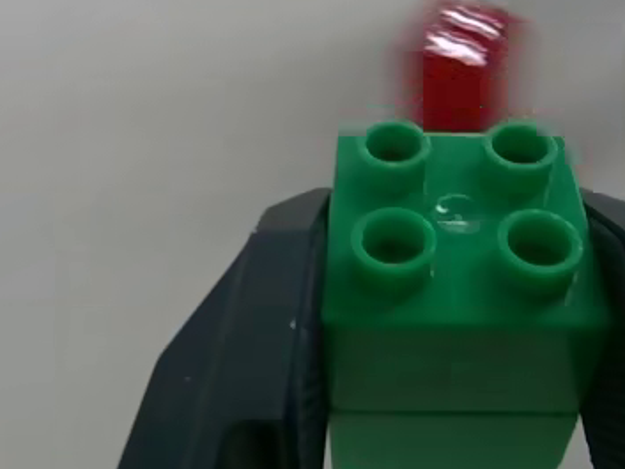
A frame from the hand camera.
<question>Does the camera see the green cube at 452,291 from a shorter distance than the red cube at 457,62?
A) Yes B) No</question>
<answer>A</answer>
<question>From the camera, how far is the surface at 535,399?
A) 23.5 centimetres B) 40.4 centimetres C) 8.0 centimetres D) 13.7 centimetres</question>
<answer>C</answer>
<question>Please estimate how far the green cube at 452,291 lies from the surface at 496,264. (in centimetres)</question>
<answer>0.6 centimetres</answer>
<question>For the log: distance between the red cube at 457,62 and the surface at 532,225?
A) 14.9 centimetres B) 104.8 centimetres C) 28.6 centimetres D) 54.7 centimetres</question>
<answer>A</answer>
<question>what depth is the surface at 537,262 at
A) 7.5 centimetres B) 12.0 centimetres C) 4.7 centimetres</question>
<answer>A</answer>
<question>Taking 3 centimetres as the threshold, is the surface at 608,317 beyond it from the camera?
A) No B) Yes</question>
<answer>B</answer>
